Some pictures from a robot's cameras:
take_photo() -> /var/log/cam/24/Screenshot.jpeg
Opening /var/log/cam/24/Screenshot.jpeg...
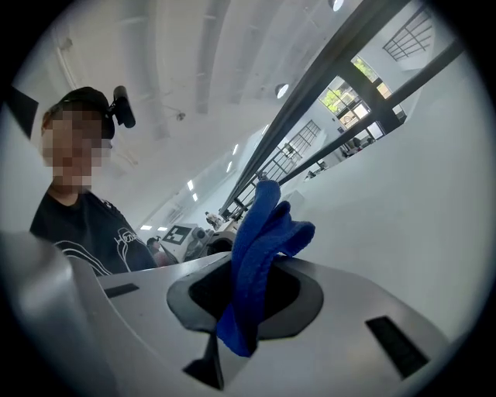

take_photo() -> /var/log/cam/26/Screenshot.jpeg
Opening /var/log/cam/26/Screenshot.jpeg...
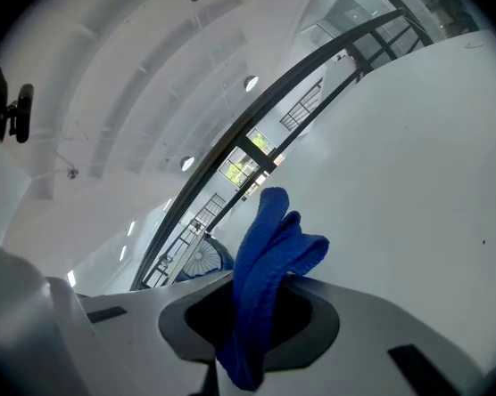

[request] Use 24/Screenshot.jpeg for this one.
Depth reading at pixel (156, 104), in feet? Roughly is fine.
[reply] The camera sees pixel (156, 104) at a depth of 6 ft.
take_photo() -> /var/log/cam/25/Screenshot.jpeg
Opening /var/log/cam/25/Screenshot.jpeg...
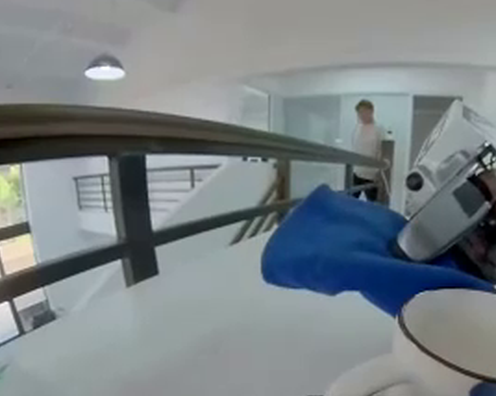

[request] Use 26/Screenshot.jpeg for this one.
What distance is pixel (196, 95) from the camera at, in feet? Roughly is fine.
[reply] The distance from the camera to pixel (196, 95) comes out to 12 ft.
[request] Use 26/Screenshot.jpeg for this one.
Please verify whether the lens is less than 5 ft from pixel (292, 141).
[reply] yes
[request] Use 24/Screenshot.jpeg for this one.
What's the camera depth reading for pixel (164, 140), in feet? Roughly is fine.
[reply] The range from the camera to pixel (164, 140) is 9 ft.
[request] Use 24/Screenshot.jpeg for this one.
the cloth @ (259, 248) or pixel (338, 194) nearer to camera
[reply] Of the cloth @ (259, 248) and pixel (338, 194), the camera is closer to the cloth @ (259, 248).
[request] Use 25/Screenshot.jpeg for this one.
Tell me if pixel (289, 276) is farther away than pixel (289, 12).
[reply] no
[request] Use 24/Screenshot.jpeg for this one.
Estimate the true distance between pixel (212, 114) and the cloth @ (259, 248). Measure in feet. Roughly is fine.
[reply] The vector from pixel (212, 114) to the cloth @ (259, 248) has a length of 15 ft.
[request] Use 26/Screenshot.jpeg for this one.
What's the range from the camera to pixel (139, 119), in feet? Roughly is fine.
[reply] Pixel (139, 119) appears at a camera distance of 9 ft.
